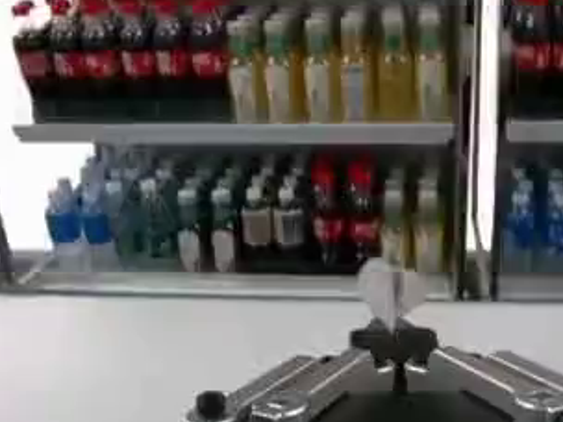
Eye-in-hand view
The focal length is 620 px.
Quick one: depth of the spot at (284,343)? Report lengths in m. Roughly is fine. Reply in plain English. The camera is separated from the spot at (284,343) by 0.43 meters.
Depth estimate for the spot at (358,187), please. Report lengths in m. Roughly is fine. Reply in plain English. Along the camera's viewing axis, the spot at (358,187) is 1.23 meters out.
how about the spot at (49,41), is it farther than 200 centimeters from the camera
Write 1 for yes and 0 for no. 0
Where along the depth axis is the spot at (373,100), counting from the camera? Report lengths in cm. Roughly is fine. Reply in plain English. The camera is separated from the spot at (373,100) by 118 centimeters.
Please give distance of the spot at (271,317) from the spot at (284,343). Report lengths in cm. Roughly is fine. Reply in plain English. Going straight from the spot at (271,317) to the spot at (284,343) covers 4 centimeters.
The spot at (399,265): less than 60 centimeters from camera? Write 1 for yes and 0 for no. 0
